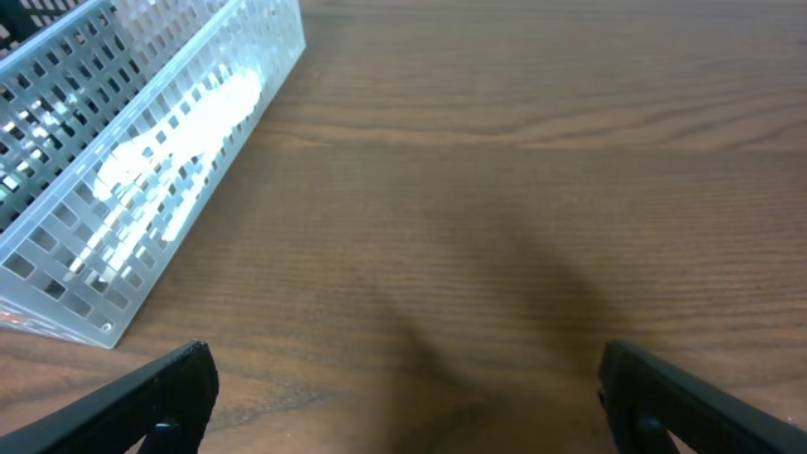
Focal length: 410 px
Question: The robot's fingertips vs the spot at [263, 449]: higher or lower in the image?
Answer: Higher.

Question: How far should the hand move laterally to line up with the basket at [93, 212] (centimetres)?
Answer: 14.8 centimetres left.

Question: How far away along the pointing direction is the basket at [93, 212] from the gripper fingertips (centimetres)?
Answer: 10.8 centimetres.

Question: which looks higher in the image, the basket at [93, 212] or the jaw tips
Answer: The basket at [93, 212].

